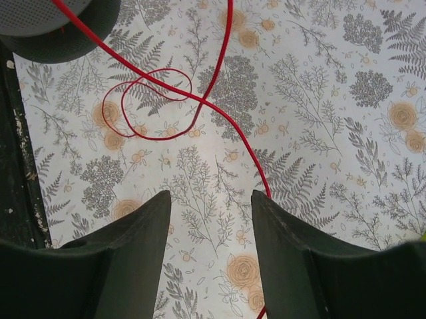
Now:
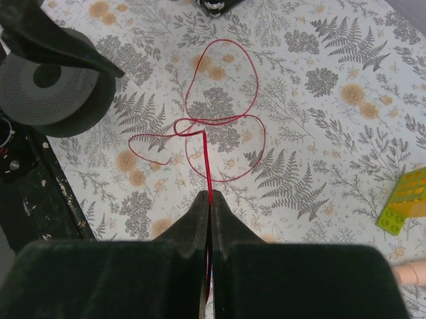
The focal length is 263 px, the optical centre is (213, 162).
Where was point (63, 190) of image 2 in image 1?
[19, 127]
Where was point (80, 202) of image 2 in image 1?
[35, 149]
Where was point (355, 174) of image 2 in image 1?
[376, 213]
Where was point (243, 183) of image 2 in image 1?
[240, 184]
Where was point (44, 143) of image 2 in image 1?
[9, 62]
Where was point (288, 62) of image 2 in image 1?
[339, 53]
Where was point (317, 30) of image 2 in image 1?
[385, 23]
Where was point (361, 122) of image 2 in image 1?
[402, 153]
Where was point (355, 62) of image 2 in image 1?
[418, 77]
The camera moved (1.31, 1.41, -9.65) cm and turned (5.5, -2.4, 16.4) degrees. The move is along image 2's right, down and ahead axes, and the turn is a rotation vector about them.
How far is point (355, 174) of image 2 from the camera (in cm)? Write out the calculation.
Same point in image 1: (376, 213)
Lens distortion: small
Corrected for the turn = (376, 213) rotated by (-5.5, 2.4, -16.4) degrees = (406, 189)
Disparity in x = 406 − 355 = 51 px
Pixels from centre = 406 − 213 = 193 px
Depth = (focal length × move right − pixels from centre × move ahead) / disparity = (263 × 1.31 − 193 × (-9.65)) / 51 = (344.53 − (-1862.45)) / 51 = 2206.98 / 51 = 43.3 cm
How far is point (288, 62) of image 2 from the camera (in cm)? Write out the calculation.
Same point in image 1: (339, 53)
Lens distortion: small
Corrected for the turn = (339, 53) rotated by (-5.5, 2.4, -16.4) degrees = (315, 48)
Disparity in x = 315 − 288 = 27 px
Pixels from centre = 315 − 213 = 102 px
Depth = (focal length × move right − pixels from centre × move ahead) / disparity = (263 × 1.31 − 102 × (-9.65)) / 27 = (344.53 − (-984.3)) / 27 = 1328.83 / 27 = 49.2 cm
